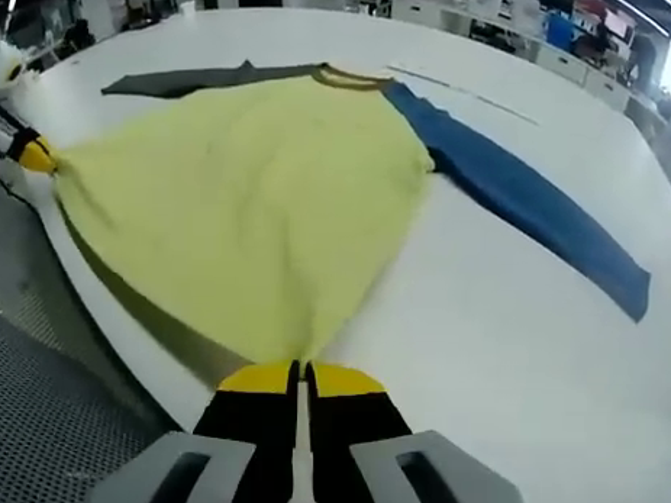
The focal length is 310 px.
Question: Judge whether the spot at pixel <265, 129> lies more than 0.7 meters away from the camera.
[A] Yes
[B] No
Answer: [B] No

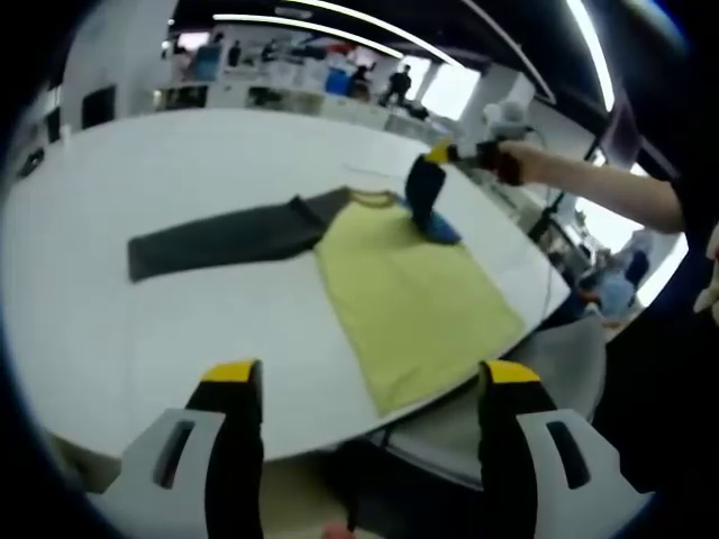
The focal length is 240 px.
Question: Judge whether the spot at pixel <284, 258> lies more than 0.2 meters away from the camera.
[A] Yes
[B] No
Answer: [A] Yes

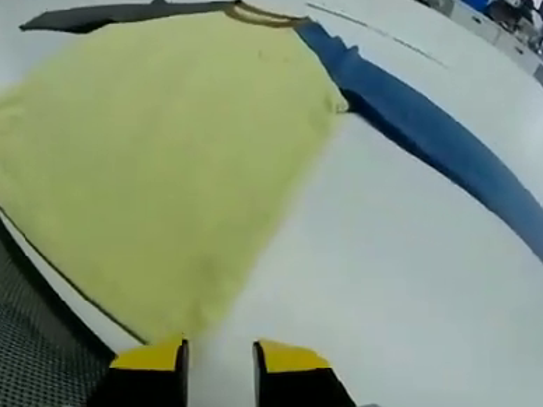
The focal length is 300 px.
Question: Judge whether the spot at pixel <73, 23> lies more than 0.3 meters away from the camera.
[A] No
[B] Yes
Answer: [B] Yes

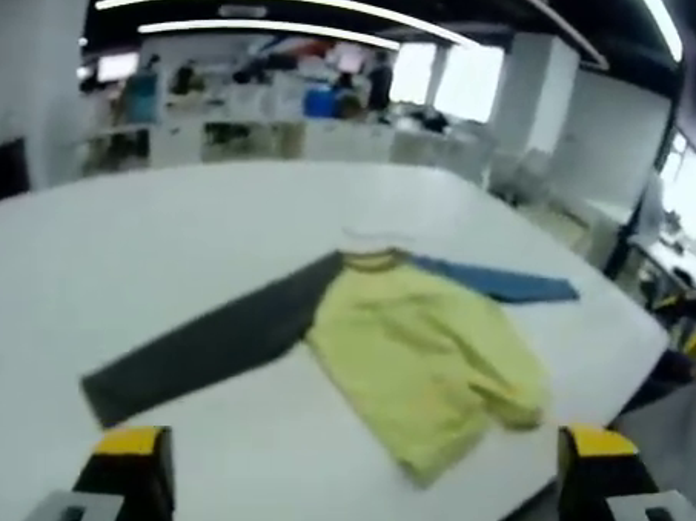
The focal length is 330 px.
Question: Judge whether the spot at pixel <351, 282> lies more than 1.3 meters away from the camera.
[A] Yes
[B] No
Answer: [B] No

